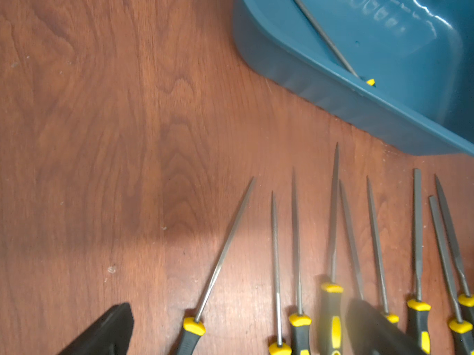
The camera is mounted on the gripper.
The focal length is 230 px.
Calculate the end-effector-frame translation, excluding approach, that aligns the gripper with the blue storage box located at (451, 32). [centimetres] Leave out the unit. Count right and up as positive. 20.6, 10.3
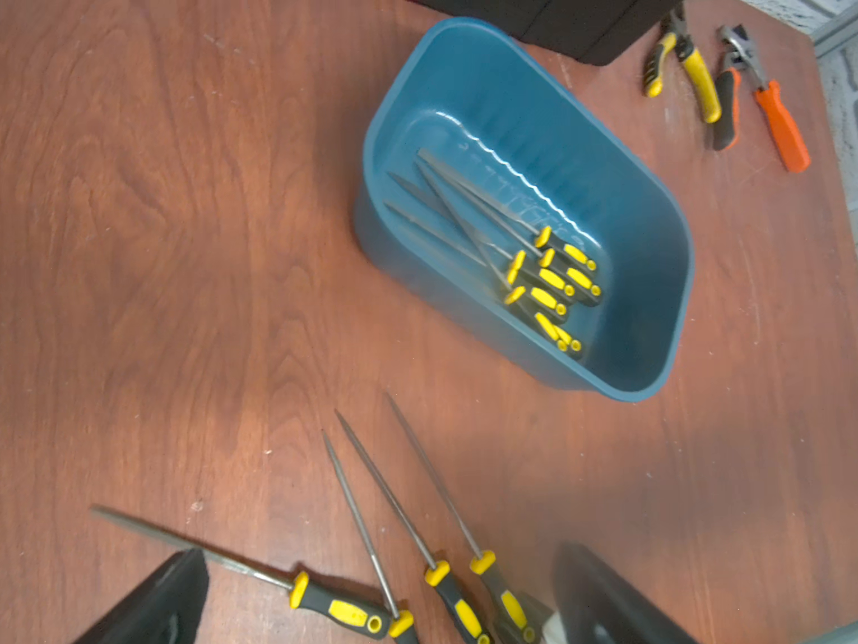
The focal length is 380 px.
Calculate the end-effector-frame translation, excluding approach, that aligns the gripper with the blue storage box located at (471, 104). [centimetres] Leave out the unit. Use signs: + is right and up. 6.7, 11.0
